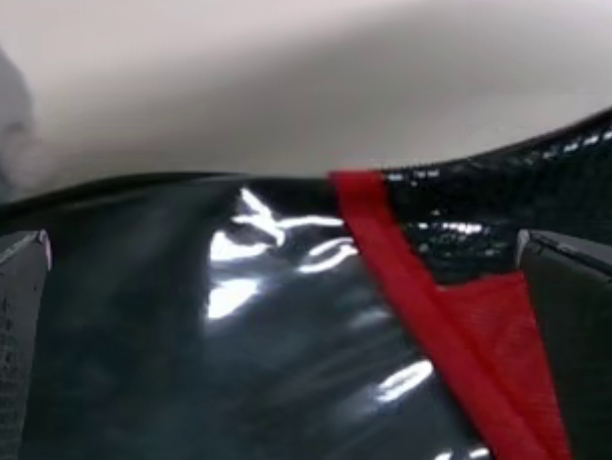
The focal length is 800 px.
how far away is the spot at [239, 336] from the camera in this shot
(Unit: millimetres) Answer in JSON.
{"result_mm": 182}
Tell me if the spot at [558, 388] is nearer to the camera than 44 millimetres. Answer in JSON.
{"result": false}
What's the difference between how far the spot at [57, 209] is and how far the spot at [334, 456] is from the camera? (Unit: millimetres) Answer in JSON.
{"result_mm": 56}
The spot at [596, 448] or the spot at [464, 416], which one's closer? Answer in JSON.
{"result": "spot at [596, 448]"}
